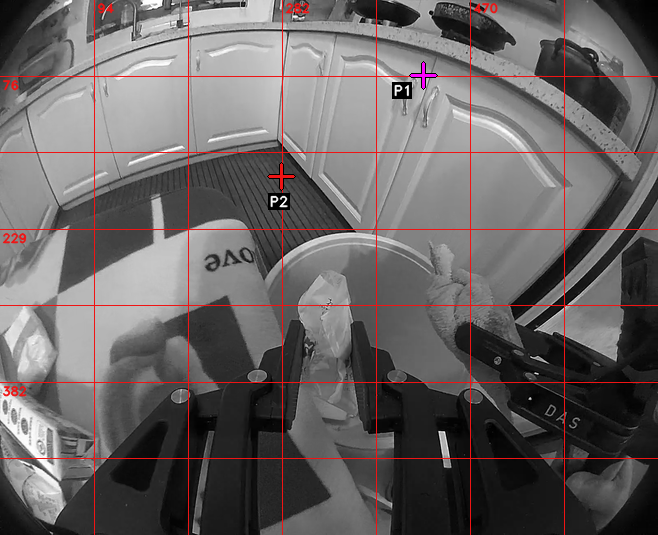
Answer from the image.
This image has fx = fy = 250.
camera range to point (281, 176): 116.9cm
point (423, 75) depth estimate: 42.7cm
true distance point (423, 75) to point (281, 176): 86.3cm
